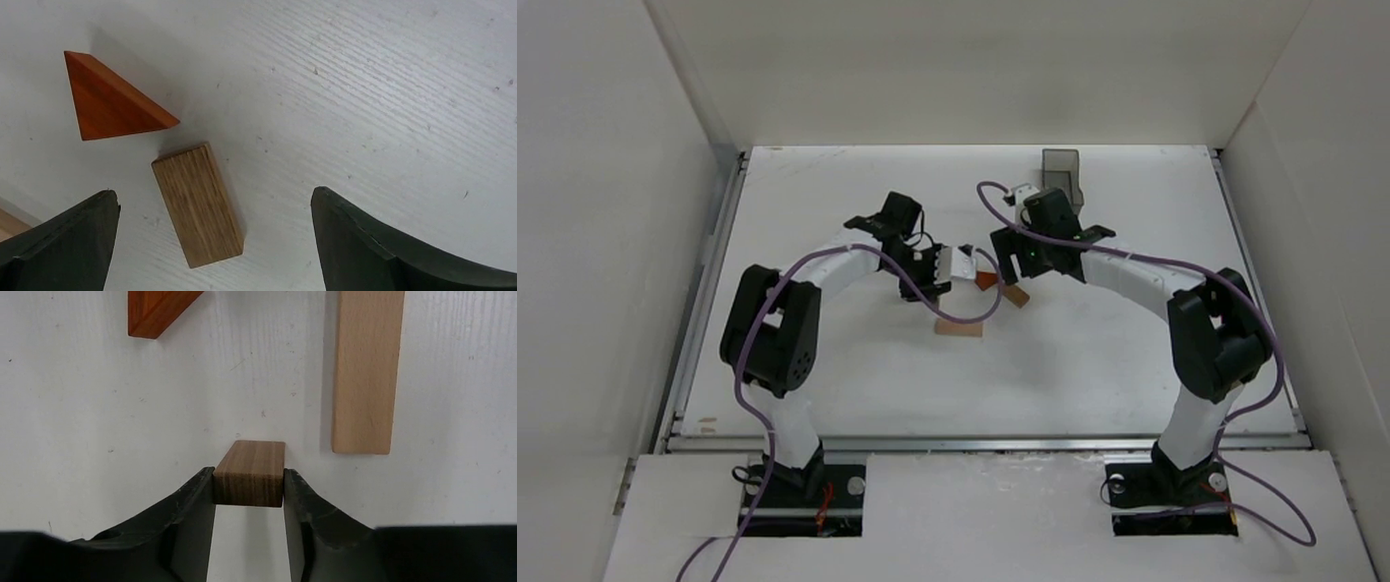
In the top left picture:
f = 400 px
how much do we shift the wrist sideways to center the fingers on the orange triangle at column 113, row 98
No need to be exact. Should be 5cm to the left.
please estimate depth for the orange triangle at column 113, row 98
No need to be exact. About 18cm.
